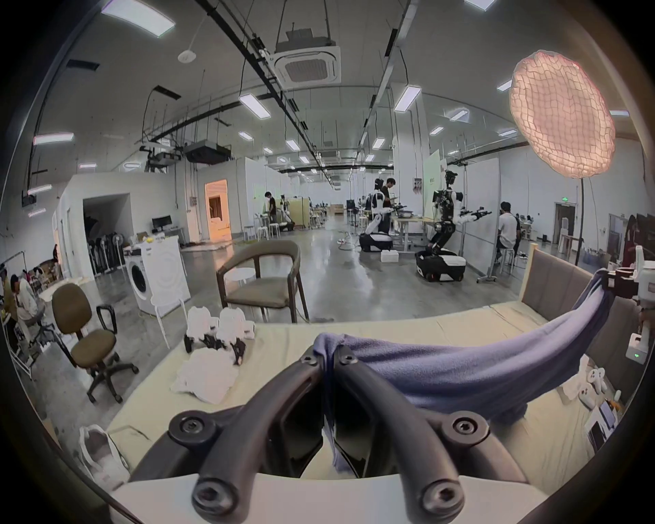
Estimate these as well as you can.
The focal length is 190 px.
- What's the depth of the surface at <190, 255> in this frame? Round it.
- It's 15 feet away.
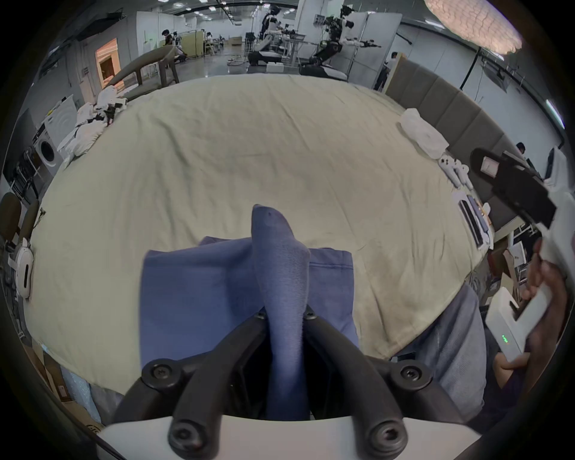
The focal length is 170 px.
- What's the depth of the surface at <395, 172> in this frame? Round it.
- It's 1 foot away.
